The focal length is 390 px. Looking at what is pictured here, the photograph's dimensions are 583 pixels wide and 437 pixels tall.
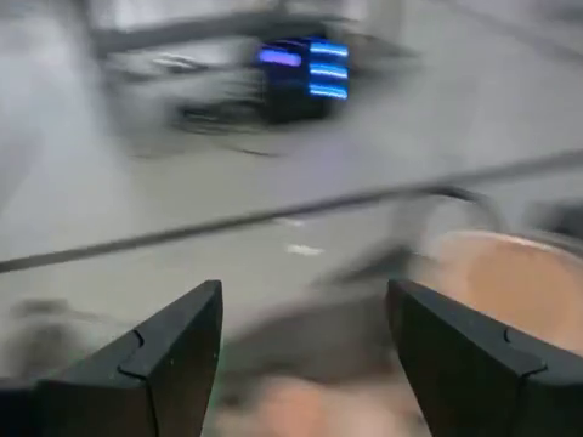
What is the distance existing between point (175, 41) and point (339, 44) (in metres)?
0.871

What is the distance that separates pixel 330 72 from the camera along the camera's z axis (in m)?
2.161

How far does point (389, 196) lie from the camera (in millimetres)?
1676

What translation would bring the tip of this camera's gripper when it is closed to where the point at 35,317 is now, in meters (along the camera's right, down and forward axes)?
(-0.879, 0.319, 1.170)

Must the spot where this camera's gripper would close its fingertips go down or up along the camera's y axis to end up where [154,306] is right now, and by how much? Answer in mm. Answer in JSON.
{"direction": "down", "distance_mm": 276}

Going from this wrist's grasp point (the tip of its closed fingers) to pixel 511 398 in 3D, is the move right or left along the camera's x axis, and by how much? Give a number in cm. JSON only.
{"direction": "right", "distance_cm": 3.1}

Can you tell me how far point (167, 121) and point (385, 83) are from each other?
4.644 feet

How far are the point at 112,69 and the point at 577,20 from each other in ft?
11.469

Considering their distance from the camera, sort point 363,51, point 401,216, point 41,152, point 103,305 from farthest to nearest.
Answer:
1. point 363,51
2. point 41,152
3. point 401,216
4. point 103,305

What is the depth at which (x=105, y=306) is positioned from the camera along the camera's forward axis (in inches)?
51.31

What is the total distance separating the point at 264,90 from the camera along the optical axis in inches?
85.16

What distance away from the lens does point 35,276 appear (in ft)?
4.695

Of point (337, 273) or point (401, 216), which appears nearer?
point (337, 273)

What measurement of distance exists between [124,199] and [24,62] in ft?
7.973

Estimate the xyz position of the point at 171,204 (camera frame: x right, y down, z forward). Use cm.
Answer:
(-53.5, -6.2, 172.5)

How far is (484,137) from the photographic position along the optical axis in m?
2.001

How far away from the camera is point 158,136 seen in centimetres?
222.2

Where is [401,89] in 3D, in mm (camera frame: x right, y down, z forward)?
(677, -802, 2492)

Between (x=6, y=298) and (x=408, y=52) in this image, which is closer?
(x=6, y=298)

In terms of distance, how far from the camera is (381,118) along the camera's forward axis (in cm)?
221.2

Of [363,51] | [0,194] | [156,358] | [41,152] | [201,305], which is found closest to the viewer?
[156,358]

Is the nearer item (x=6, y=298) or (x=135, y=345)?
(x=135, y=345)

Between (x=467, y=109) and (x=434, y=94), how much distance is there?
256 millimetres

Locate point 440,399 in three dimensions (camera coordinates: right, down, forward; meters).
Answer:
(0.030, 0.037, 0.082)

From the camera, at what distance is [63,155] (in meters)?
2.135

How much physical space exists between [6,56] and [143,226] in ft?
9.569

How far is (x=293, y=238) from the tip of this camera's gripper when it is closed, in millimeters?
1399
